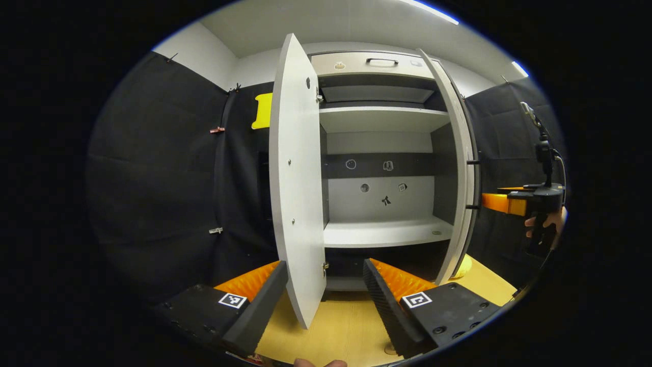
1. depth of the cabinet near column 382, row 232
525 millimeters
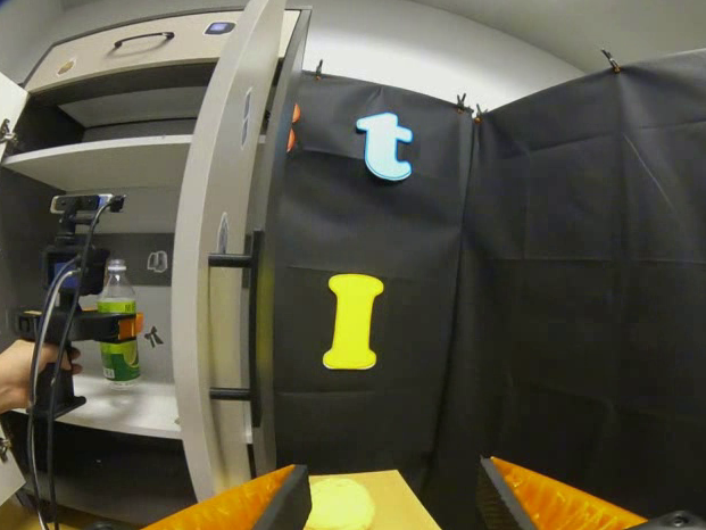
2. depth of the round yellow coaster near column 339, row 510
537 millimeters
